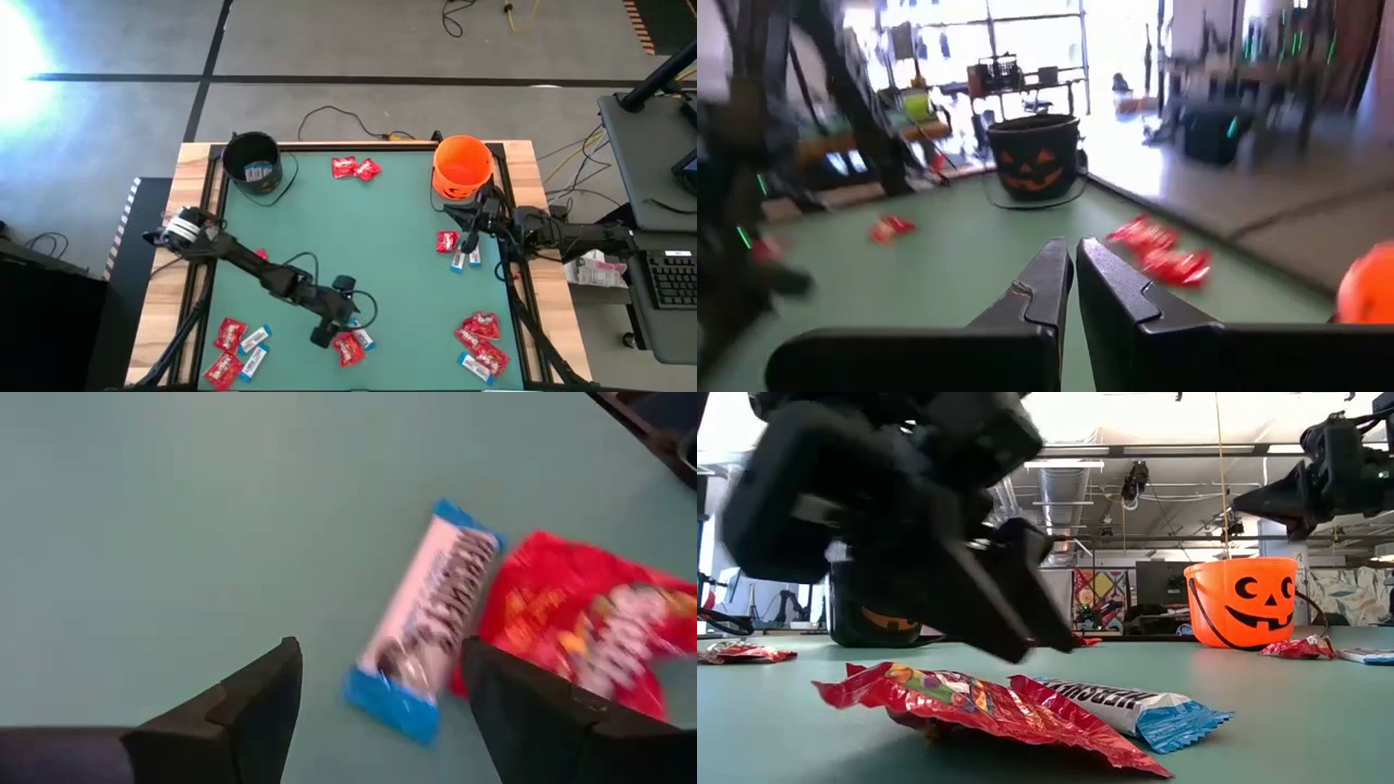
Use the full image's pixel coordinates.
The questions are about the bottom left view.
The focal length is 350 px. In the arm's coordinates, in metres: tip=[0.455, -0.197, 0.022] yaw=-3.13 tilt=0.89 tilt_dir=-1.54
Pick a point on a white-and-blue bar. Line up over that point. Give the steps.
White-and-blue bar: pixel (429, 614)
Where the gripper would land: (382, 664)
Error right in the picture ~ 0.017 m
Error up in the picture ~ 0.017 m
Picture right, in the arm's axes = (cos(yaw), sin(yaw)) = (cos(-3.13), sin(-3.13)) = (-1.000, -0.012)
Picture up, in the arm's axes = (-sin(yaw), cos(yaw)) = (0.012, -1.000)
Move = error right * picture right + error up * picture up = 0.017 * (-1.000, -0.012) + 0.017 * (0.012, -1.000) = (-0.017, -0.017) m
New position = tip + move = (0.455, -0.197) + (-0.017, -0.017) = (0.438, -0.214) m
Length of the move = sqrt((-0.017)**2 + (-0.017)**2) = 0.024 m
Lined up before the move (within 0.02 m)? 0.024 >= 0.02, so no
